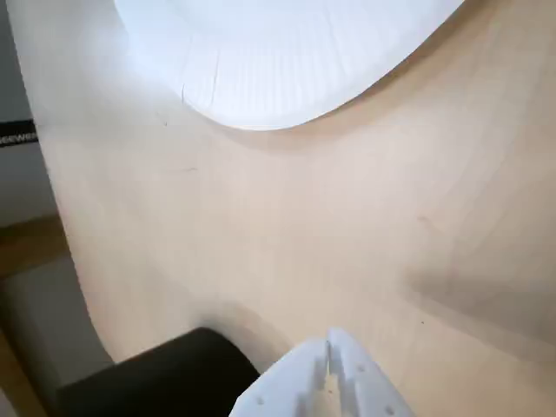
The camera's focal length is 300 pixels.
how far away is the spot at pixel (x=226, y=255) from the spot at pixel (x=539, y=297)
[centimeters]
Roughly 10.8 cm.
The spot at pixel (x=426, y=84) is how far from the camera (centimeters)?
I'd say 6.8 cm.
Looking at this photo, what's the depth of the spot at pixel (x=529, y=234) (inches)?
2.5 in or so.
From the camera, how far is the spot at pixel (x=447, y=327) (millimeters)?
Looks like 82 mm.
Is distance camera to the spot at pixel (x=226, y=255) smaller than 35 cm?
Yes.
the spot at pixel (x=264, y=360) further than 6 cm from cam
Yes.
